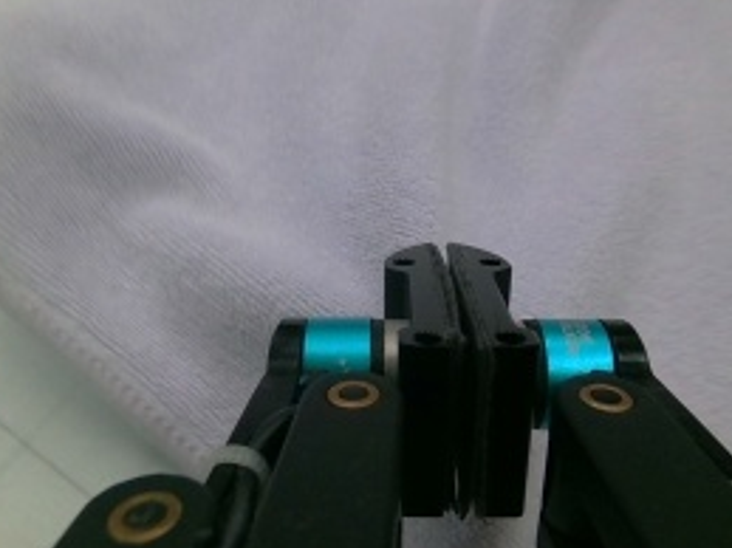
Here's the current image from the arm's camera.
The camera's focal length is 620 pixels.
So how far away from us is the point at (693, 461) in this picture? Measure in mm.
61mm
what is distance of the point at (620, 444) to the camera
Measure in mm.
64mm
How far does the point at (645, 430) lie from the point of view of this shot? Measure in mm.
66mm
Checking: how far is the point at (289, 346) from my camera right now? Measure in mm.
84mm
